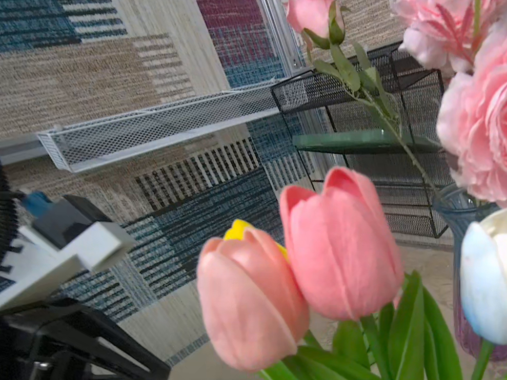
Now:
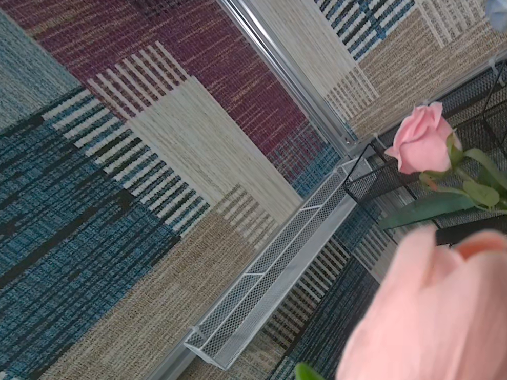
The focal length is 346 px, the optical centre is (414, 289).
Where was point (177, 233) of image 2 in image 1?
[78, 35]
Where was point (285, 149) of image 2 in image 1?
[230, 35]
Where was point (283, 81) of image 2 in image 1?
out of view
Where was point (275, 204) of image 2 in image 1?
[199, 75]
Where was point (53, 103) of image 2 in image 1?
out of view
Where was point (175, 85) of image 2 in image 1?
out of view
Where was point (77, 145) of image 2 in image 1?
out of view
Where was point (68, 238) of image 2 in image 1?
out of view
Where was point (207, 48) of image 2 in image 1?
out of view
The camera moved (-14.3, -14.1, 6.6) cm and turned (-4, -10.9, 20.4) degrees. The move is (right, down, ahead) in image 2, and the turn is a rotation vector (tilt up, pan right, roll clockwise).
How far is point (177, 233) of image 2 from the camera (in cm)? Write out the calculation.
Match in image 1: (78, 35)
Lens distortion: small, but non-square pixels can throw off triangulation
Depth by eye ≈ 56.2 cm
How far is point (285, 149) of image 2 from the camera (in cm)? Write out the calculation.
Match in image 1: (230, 35)
Lens distortion: small, but non-square pixels can throw off triangulation
Depth by eye ≈ 69.5 cm
